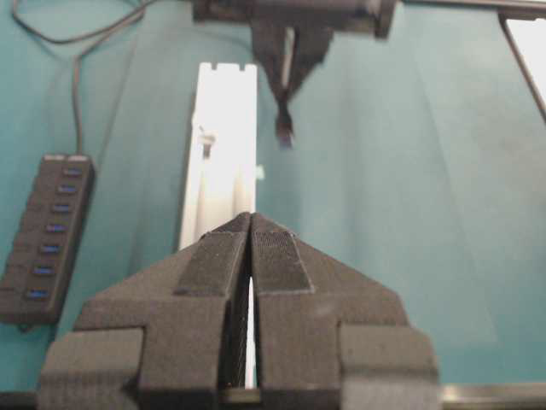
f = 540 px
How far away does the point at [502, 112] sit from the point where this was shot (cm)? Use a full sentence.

The camera is separated from the point at [502, 112] by 59.5 centimetres.

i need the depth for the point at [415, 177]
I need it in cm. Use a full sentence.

The distance from the camera to the point at [415, 177] is 52.6 centimetres.

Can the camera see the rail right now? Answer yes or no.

yes

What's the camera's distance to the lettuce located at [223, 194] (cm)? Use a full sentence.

I don't see any lettuce in this image.

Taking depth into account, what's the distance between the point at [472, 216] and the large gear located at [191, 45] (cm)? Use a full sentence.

The camera can't see the large gear from here.

